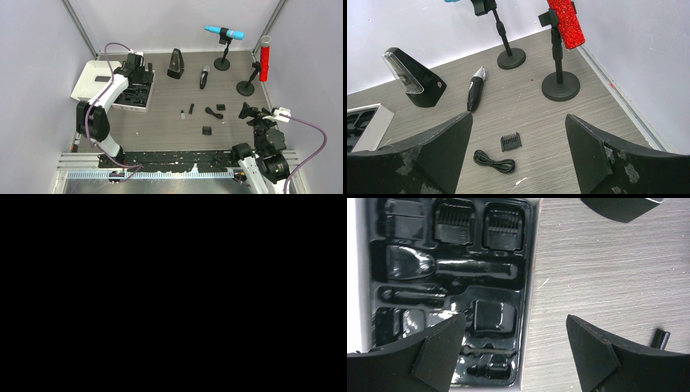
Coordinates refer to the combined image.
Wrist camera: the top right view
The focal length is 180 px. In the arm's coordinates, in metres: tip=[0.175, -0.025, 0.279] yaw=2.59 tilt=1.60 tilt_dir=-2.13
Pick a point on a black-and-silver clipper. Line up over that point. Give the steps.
Black-and-silver clipper: at (475, 89)
Going straight down, the gripper lands at: (551, 192)
Error right in the image ≈ -0.197 m
Error up in the image ≈ 0.293 m
Image right, in the arm's axes = (cos(yaw), sin(yaw)) = (cos(2.59), sin(2.59)) = (-0.852, 0.524)
Image up, in the arm's axes = (-sin(yaw), cos(yaw)) = (-0.524, -0.852)
Move = error right × image right + error up × image up = -0.197 × (-0.852, 0.524) + 0.293 × (-0.524, -0.852) = (0.014, -0.353) m
Target = tip + move = (0.175, -0.025) + (0.014, -0.353) = (0.189, -0.378) m
Distance to move = √(0.014² + (-0.353)²) = 0.353 m
Lined up before moving (within 0.02 m)? 0.353 ≥ 0.02, so no
